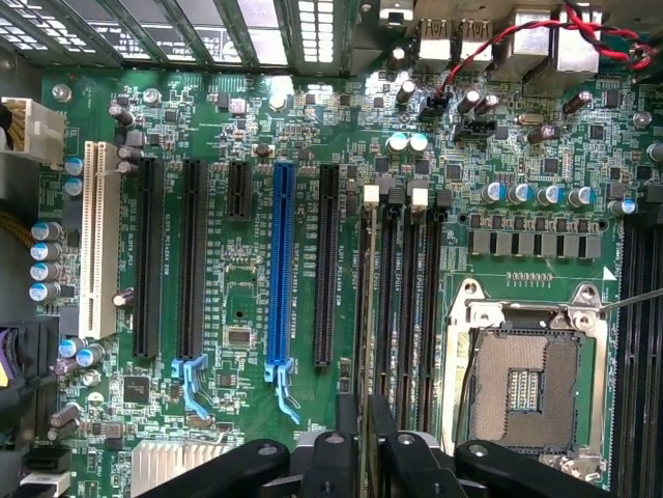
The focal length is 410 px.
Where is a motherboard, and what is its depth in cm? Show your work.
Pixel: (265, 246)
Opposite edges: (35, 283), (619, 277)
Size in pixels = √((619 − 35)² + (283 − 277)²) = 584 px
Physical size ≈ 27.1 cm
Distance = focal length × physical size / size in pixels = 410 × 27.1 / 584 = 19.0 cm
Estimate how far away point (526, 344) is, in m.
0.191
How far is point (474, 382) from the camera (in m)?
0.191
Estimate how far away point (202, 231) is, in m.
0.189
